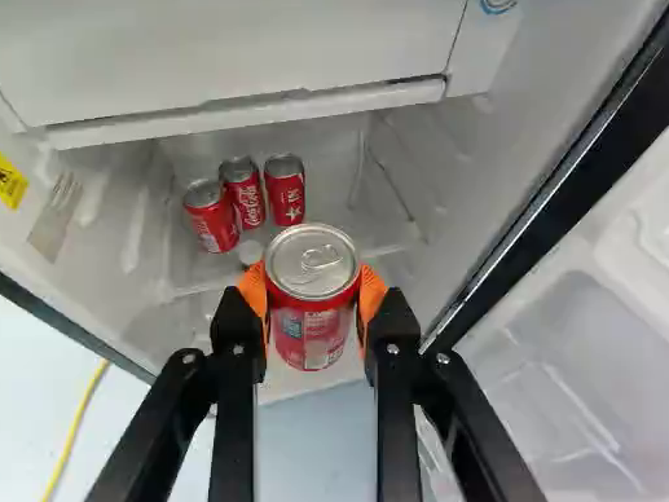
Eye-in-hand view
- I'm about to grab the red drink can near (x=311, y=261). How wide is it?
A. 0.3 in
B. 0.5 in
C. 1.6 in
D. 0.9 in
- C. 1.6 in
